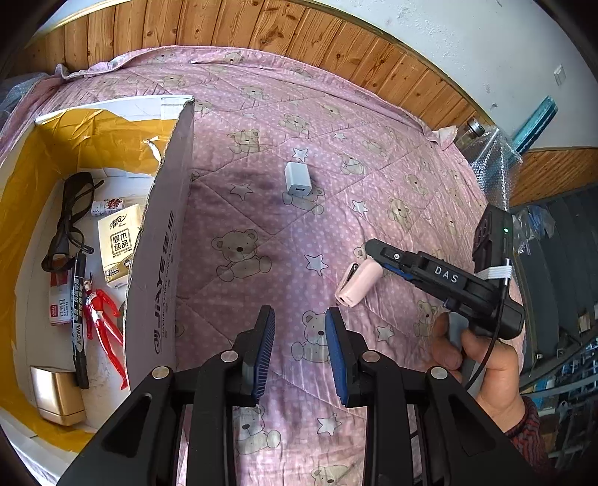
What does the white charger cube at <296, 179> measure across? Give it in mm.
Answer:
34 mm
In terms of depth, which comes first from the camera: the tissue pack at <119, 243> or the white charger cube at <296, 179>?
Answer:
the tissue pack
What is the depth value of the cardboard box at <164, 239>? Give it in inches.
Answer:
5.6 in
